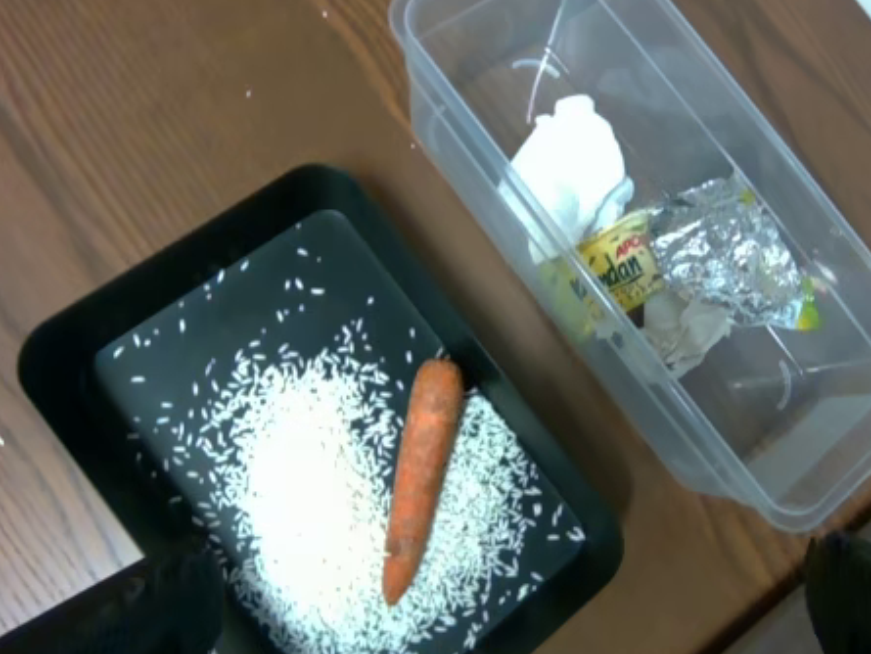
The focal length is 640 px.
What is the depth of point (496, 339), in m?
0.379
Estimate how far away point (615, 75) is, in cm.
38.6
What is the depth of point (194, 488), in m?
0.333
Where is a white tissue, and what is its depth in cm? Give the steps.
Position in the image: (568, 159)
Edges: (536, 122), (591, 231)
Apparent span = √((591 - 536)² + (231 - 122)²) = 122 px
Physical span ≈ 7.5 cm
Depth = focal length × physical span / apparent span = 640 × 7.5 / 122 = 39.3 cm
